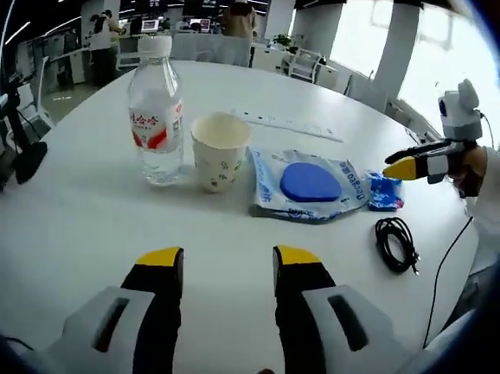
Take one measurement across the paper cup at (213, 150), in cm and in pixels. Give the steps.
Physical size ≈ 5.3 cm
Edge pixels: (193, 143), (241, 160)
Size in the image = √((241 − 193)² + (160 − 143)²) = 51 px
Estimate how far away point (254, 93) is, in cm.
53.0
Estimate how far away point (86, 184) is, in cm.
20.4
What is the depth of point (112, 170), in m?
0.23
